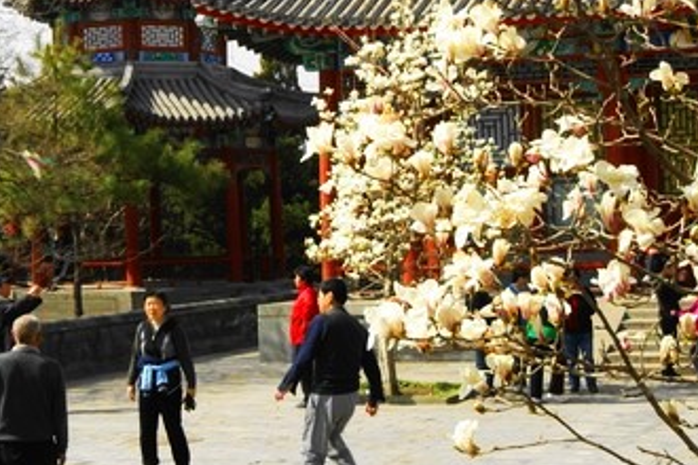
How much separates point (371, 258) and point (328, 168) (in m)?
4.02

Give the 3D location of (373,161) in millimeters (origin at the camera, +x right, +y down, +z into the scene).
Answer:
(78, -229, 5597)

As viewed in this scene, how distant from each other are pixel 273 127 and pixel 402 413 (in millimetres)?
22559

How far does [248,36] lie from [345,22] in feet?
5.06

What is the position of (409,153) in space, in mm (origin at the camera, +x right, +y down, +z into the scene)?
(194, -256, 5598)

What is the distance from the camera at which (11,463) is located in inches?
404

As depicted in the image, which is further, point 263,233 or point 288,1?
point 263,233

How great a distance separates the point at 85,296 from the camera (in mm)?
38094

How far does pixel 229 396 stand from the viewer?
22058 millimetres

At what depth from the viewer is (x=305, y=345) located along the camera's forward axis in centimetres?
1231

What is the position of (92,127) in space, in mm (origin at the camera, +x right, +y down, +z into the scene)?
(-4895, -1989, 32909)

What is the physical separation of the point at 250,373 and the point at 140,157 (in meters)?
10.5

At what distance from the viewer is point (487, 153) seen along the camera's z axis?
5.92m

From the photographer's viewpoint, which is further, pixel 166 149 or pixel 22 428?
pixel 166 149

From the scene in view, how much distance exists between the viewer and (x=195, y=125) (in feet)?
129

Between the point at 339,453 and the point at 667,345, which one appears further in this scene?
the point at 339,453

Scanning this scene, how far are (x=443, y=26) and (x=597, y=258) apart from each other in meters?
19.6

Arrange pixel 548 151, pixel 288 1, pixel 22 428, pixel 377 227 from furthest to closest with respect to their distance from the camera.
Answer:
pixel 288 1 → pixel 377 227 → pixel 22 428 → pixel 548 151

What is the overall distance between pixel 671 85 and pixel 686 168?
3.26 feet

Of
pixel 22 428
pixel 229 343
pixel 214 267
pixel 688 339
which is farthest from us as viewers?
pixel 214 267

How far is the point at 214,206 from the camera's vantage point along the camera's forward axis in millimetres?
44088

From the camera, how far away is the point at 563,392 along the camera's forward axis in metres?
20.6

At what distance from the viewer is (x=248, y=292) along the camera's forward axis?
1546 inches
